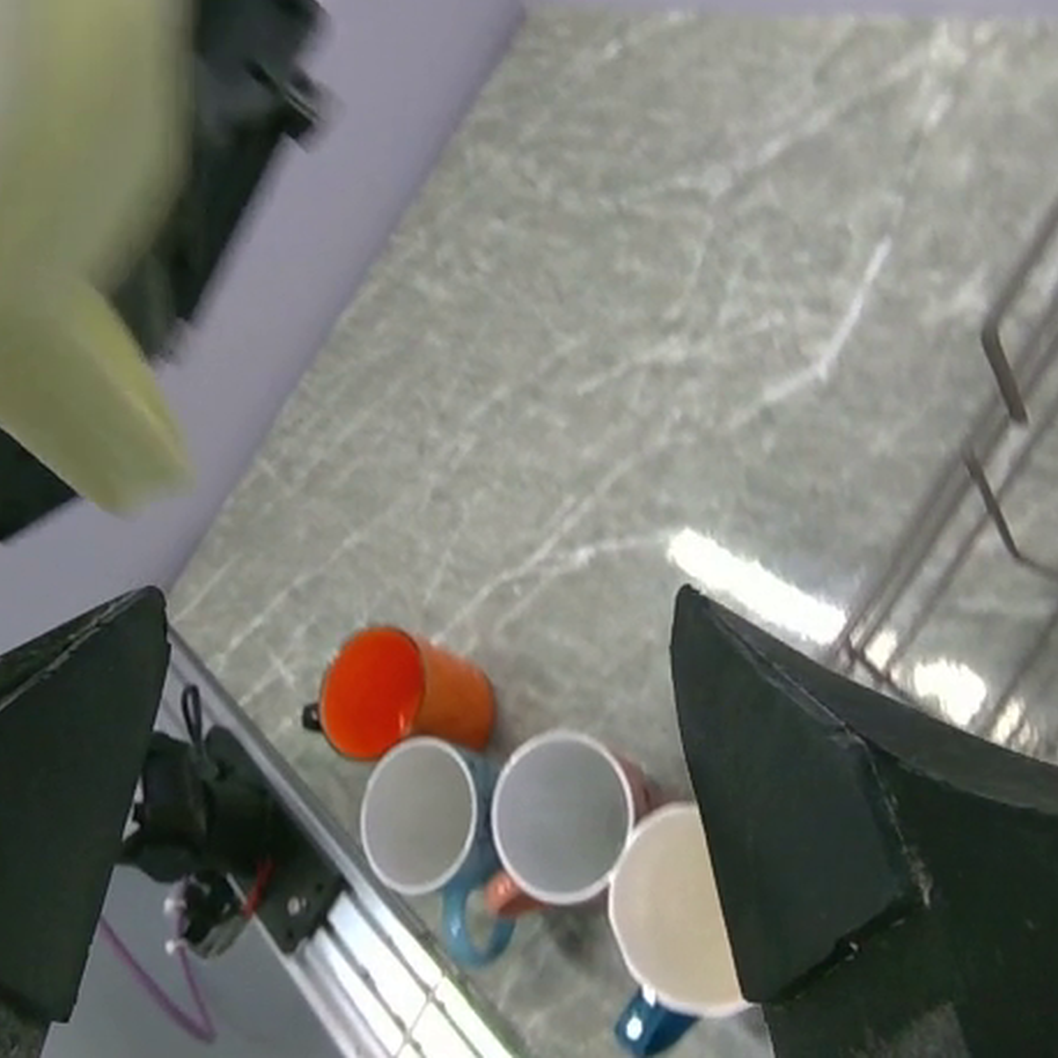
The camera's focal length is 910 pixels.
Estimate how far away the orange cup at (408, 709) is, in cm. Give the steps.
Actual size ≈ 11.6 cm
Edges: (328, 669), (483, 747)
Apparent size = sqrt((483 - 328)^2 + (747 - 669)^2) = 174 px
Distance from the camera = focal length * actual size / apparent size = 910 * 11.6 / 174 = 60.7 cm
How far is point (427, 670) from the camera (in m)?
0.57
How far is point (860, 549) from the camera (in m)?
0.52
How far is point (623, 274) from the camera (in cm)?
69.9
